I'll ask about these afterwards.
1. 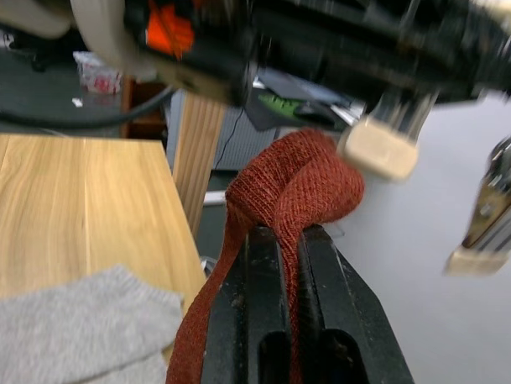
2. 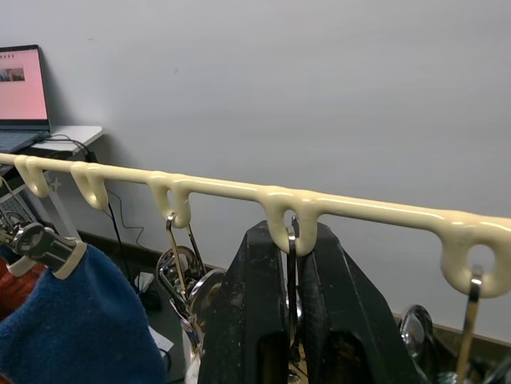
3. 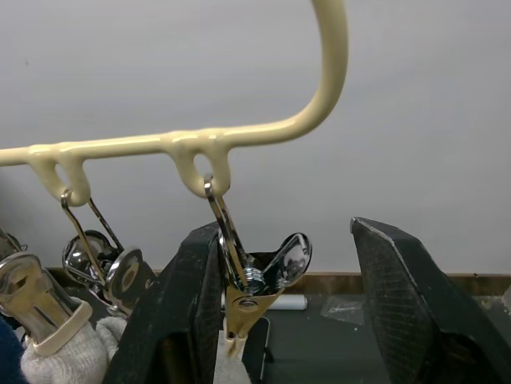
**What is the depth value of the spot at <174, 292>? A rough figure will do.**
0.07 m

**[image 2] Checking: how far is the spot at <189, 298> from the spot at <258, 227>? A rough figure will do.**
0.04 m

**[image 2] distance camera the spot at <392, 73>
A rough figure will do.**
0.62 m

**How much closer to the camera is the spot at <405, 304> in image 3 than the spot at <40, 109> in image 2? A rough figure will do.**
0.87 m

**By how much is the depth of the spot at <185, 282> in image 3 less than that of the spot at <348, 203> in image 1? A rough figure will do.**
0.03 m

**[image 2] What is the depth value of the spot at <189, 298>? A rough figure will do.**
0.11 m

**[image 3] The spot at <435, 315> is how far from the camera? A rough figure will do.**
0.06 m

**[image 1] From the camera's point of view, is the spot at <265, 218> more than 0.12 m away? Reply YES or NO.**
NO

